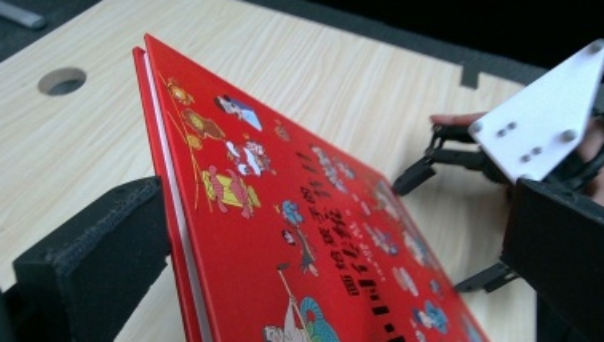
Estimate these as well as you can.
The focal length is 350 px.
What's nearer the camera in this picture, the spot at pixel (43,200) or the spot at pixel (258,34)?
spot at pixel (43,200)
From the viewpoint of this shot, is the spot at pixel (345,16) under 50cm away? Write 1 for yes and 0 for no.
0
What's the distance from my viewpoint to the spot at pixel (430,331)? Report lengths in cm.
18.3
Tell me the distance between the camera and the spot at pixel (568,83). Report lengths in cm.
20.4
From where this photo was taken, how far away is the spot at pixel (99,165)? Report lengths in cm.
32.8
